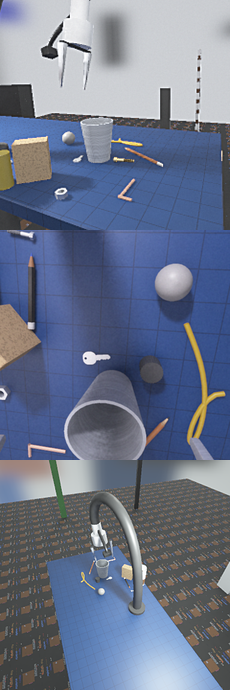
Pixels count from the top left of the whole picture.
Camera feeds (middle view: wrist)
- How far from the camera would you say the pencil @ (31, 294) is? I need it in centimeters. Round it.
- Roughly 25 centimeters.
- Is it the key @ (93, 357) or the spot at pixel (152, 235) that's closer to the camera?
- The spot at pixel (152, 235), I think.
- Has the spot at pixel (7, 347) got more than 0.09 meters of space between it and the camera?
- Yes.
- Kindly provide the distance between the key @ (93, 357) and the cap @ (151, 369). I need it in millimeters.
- About 79 millimeters.
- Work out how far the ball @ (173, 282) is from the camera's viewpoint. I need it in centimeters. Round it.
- 21 centimeters from the camera.
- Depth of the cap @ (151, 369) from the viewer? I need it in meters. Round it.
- I'd say 0.25 meters.
